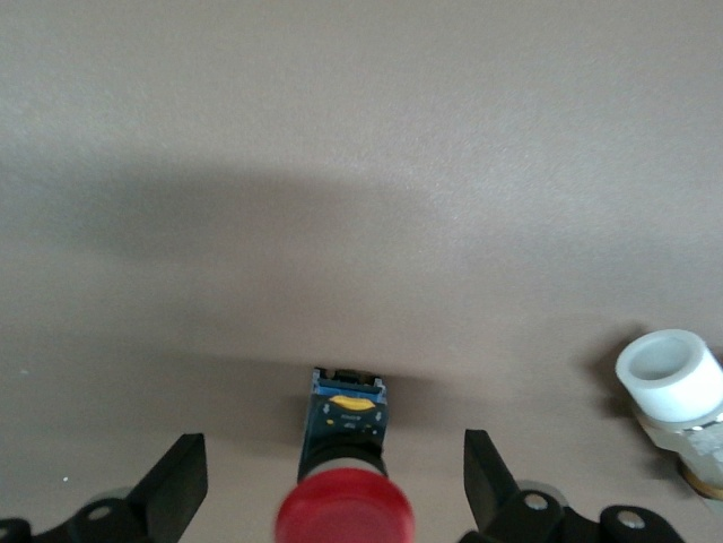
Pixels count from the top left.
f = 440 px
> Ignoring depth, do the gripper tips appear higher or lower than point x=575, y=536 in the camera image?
higher
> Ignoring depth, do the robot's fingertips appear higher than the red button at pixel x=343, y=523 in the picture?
yes
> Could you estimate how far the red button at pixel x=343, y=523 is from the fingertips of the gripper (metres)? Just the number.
0.050
